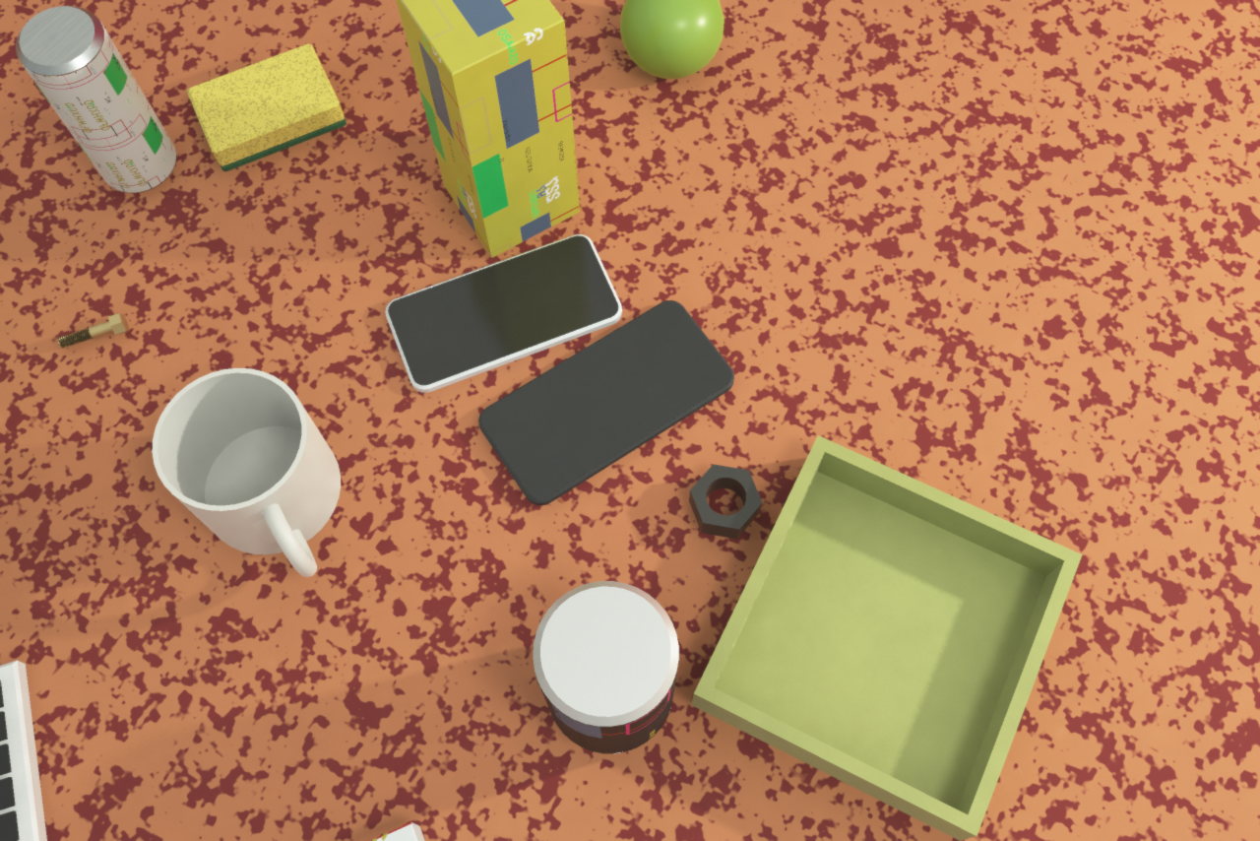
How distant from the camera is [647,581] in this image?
737 mm

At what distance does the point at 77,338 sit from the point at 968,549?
586 millimetres

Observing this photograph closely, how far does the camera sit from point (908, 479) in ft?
2.372

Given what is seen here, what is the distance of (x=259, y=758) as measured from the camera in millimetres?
698

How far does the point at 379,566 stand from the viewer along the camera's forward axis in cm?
74.2

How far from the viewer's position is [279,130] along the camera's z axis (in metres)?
0.841

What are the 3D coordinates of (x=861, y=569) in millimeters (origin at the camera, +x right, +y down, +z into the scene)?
(141, 91, 736)

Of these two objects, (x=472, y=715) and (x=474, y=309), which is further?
(x=474, y=309)

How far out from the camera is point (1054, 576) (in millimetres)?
710

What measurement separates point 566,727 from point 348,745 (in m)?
0.140

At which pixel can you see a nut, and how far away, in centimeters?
(731, 483), 74.8 centimeters

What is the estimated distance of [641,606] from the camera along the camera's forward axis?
2.032ft

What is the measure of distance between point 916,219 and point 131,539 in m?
0.555

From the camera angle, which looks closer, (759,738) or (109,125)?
(759,738)

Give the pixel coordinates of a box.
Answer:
(497, 111)

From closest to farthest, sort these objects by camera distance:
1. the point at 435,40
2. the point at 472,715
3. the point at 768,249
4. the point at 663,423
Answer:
the point at 435,40 < the point at 472,715 < the point at 663,423 < the point at 768,249

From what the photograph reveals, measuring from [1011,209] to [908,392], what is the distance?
0.162 m

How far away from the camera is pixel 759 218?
2.745 feet

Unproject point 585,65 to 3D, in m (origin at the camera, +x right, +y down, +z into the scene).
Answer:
(-0.033, -0.260, 0.888)
